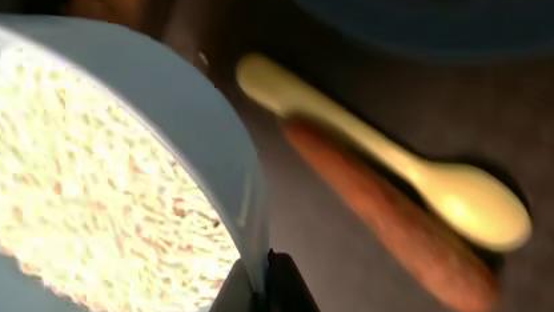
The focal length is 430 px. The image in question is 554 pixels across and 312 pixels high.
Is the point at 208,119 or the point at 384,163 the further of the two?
the point at 384,163

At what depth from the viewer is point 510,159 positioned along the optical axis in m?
0.212

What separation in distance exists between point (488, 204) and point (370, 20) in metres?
0.104

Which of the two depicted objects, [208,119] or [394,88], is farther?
[394,88]

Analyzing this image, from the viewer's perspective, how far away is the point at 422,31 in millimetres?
192

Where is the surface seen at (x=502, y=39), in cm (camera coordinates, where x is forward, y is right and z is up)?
(18.2, 9.4, 4.9)

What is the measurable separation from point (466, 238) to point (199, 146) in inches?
6.81

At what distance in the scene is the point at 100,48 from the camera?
88 millimetres

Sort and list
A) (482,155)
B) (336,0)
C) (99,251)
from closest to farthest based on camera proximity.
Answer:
(99,251)
(336,0)
(482,155)

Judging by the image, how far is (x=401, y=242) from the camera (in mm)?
212

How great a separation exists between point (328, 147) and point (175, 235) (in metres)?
0.114

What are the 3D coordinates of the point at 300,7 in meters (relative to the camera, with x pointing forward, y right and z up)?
(0.217, 0.012, 0.076)

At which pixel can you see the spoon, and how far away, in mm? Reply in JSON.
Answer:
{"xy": [390, 156], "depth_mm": 220}

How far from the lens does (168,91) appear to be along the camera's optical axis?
9.3 cm

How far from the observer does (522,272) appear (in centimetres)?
21.9

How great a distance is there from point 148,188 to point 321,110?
11.9 cm

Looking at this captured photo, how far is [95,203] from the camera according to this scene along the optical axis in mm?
127

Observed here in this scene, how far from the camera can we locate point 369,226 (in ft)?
0.738
